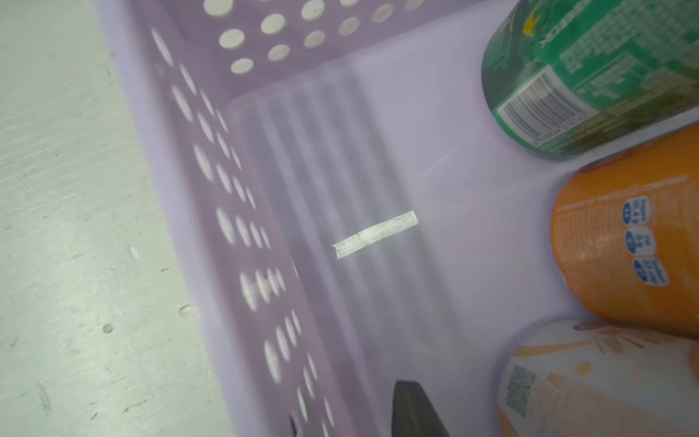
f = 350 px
**Question:** Along the optical axis, what's the offset from the spot at (561, 404) to the spot at (418, 16)?
(1) 0.35 m (2) 0.08 m (3) 0.04 m (4) 0.17 m
**Answer:** (3)

**Question:** How far away does the spot at (221, 10) sit from the point where this was shot?
(1) 0.06 m (2) 0.18 m (3) 0.10 m
**Answer:** (3)

**Question:** Please report the distance between the lens and the spot at (45, 342).
(1) 0.06 m (2) 0.03 m (3) 0.13 m (4) 0.29 m
**Answer:** (3)

**Question:** Tell me how far into the scene the spot at (424, 10) sits, measured from the camera.
(1) 0.15 m (2) 0.08 m
**Answer:** (1)

**Question:** Estimate how far from the lens the spot at (682, 330) is.
(1) 0.50 m (2) 0.30 m (3) 0.18 m (4) 0.11 m
**Answer:** (4)

**Question:** Give me the depth of the spot at (456, 116).
(1) 0.09 m (2) 0.16 m
**Answer:** (2)

